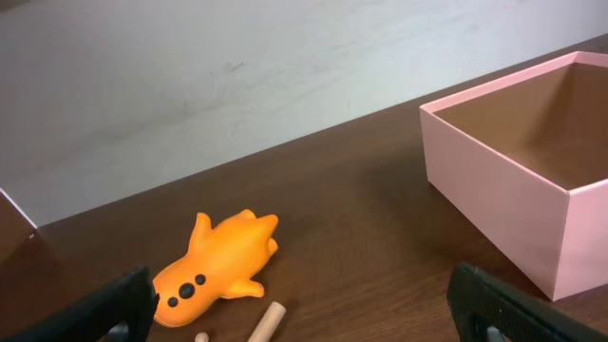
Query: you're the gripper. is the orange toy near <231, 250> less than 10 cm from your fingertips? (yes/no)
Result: No.
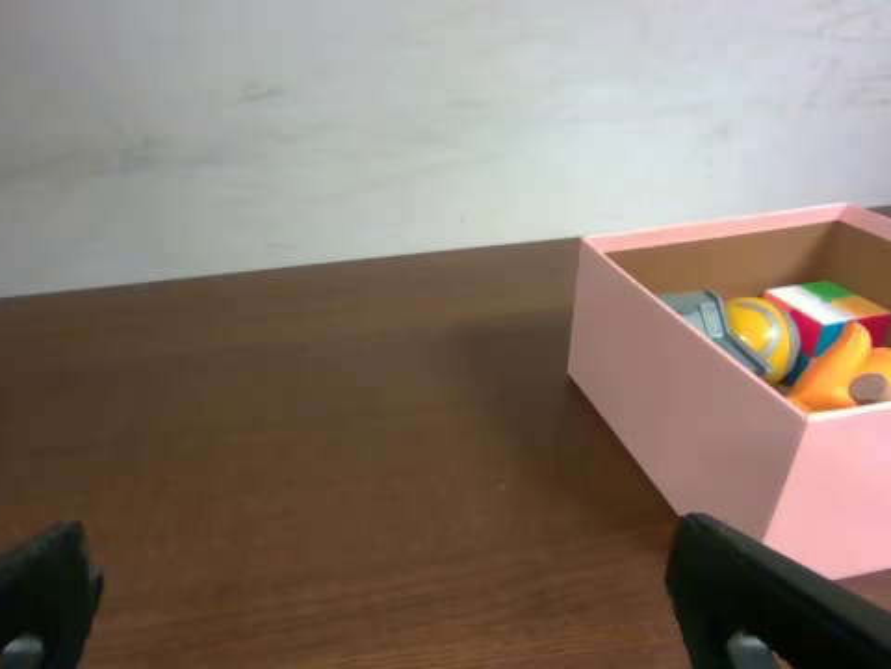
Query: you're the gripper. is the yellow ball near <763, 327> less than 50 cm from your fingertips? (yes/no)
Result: Yes.
